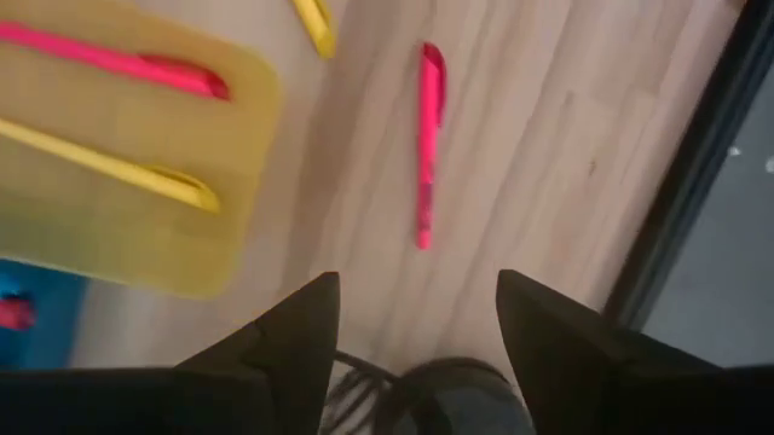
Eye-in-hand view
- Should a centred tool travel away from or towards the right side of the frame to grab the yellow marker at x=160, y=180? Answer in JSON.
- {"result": "away from"}
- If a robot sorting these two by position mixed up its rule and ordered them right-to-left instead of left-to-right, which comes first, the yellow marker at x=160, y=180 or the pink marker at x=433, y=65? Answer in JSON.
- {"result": "the pink marker"}
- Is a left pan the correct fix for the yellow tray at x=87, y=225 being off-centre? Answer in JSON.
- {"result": "yes"}
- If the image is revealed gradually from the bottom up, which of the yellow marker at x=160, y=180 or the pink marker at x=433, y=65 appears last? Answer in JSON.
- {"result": "the pink marker"}
